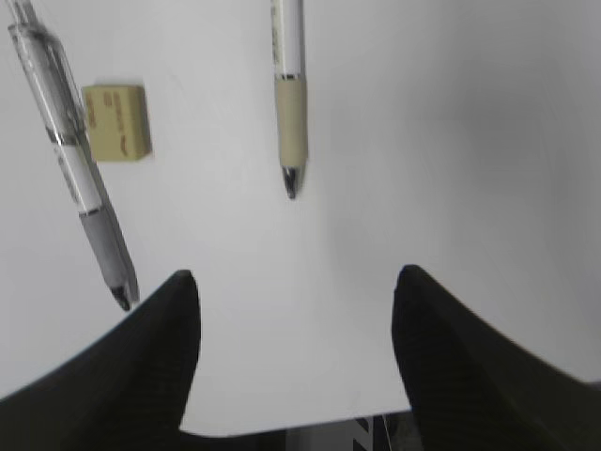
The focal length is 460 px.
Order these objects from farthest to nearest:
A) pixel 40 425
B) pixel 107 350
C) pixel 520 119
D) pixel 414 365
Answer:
pixel 520 119 → pixel 414 365 → pixel 107 350 → pixel 40 425

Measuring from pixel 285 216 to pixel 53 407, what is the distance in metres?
0.158

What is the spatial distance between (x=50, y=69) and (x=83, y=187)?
0.168ft

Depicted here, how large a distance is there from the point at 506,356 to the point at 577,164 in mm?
158

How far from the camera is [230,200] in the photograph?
217mm

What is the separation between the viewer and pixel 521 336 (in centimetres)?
23.4

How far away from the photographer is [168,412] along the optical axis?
9.7 centimetres

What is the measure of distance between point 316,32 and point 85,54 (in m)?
0.100

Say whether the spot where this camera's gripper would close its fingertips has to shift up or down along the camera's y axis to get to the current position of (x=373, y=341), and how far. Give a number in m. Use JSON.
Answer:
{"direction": "down", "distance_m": 0.044}

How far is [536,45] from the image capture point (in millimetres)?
190

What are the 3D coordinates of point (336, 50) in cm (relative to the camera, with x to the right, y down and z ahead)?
(1.4, -6.6, 19.4)

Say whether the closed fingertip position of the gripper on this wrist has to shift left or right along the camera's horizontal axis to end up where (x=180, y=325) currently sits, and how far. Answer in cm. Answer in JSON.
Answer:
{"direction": "left", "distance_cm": 2.6}

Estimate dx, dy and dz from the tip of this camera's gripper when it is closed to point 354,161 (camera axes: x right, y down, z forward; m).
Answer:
(0.025, -0.047, 0.087)

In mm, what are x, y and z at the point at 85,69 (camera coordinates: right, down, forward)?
(-94, -60, 201)

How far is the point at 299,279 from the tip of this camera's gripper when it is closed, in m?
0.109

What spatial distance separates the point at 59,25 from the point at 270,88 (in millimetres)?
93

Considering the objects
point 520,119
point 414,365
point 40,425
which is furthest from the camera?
point 520,119

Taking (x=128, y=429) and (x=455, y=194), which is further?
(x=455, y=194)

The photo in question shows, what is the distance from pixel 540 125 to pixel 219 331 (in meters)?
0.182

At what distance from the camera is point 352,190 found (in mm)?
213

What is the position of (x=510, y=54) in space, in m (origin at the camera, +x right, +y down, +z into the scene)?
(0.086, -0.063, 0.191)

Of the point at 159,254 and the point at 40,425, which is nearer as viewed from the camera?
the point at 40,425

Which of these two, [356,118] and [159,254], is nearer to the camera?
[356,118]

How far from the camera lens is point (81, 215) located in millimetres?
213

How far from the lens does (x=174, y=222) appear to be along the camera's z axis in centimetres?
22.3

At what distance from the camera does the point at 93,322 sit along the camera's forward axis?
244 mm

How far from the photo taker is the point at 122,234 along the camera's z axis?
0.226 metres
